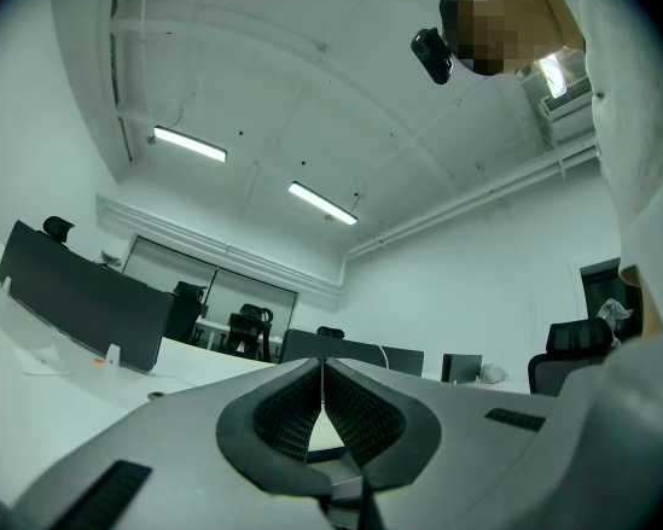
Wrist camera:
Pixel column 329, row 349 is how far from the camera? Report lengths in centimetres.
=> 67.9 cm
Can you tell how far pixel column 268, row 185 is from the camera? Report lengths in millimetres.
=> 3352 mm
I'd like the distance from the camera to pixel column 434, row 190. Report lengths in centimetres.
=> 286.4 cm
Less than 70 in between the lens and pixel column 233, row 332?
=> No
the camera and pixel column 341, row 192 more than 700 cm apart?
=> No
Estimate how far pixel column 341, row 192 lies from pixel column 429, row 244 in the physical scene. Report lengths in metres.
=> 1.889 m
